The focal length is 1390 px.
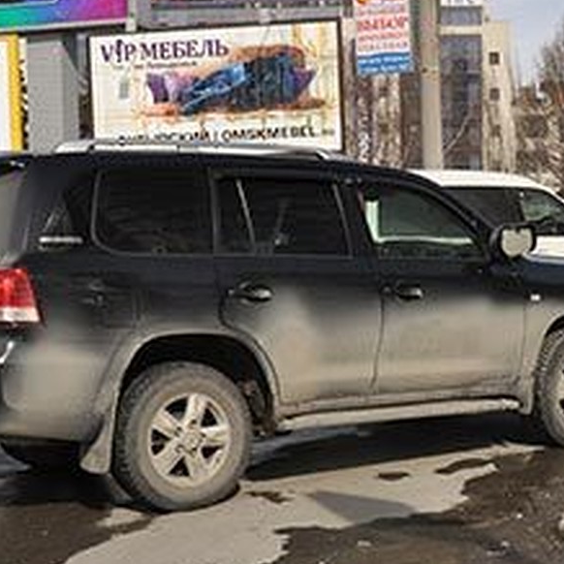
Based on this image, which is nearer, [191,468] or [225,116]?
[191,468]

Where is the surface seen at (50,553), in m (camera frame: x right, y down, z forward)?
(-1.09, 1.28, 6.56)

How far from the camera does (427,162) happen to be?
74.4ft

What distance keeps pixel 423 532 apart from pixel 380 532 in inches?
8.5

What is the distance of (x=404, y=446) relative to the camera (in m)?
9.14

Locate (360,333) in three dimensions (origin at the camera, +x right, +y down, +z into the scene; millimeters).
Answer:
(438, 291, 7803)

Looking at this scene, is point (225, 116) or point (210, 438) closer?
point (210, 438)

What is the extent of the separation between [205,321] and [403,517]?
56.8 inches

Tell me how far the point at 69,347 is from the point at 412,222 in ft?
7.88

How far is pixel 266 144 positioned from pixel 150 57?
26442 mm

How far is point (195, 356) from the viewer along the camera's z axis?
7449 mm

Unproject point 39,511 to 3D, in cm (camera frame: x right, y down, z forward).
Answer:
(-130, 123, 749)

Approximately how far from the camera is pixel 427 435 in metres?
9.51

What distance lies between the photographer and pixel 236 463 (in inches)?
292

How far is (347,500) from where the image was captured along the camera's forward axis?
7557 millimetres

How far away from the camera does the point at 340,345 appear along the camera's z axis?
774cm

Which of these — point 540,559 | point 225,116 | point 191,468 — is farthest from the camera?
point 225,116

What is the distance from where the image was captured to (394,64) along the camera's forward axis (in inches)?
906

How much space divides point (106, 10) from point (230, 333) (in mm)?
28313

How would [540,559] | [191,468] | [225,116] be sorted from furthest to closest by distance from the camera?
[225,116], [191,468], [540,559]

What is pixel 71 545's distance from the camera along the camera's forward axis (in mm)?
6714

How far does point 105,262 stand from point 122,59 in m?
28.2

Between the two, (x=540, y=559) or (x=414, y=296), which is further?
(x=414, y=296)
